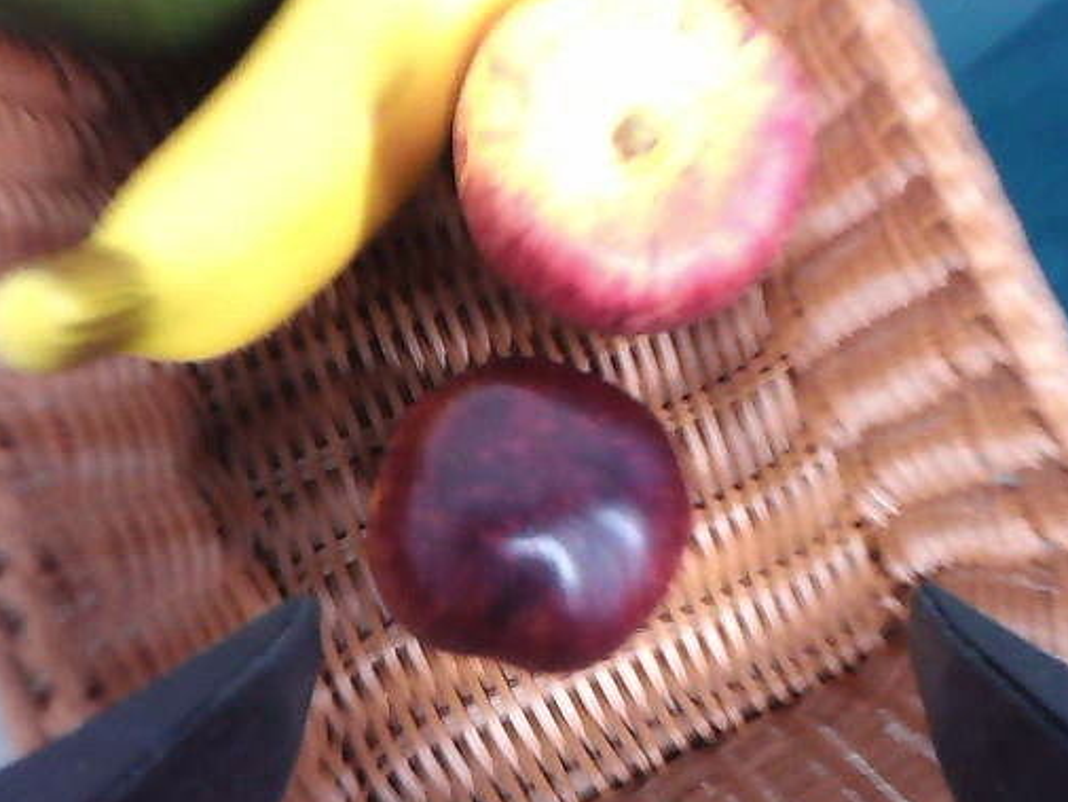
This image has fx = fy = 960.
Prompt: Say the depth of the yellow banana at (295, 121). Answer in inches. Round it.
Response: That's 7 inches.

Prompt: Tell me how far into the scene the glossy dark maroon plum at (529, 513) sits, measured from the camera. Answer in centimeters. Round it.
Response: Maybe 16 centimeters.

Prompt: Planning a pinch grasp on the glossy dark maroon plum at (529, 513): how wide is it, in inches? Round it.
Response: 2 inches or so.

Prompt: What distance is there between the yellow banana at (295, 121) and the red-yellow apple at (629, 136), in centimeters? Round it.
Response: It's about 6 centimeters.

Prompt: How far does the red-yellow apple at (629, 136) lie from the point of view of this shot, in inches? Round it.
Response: Somewhere near 7 inches.

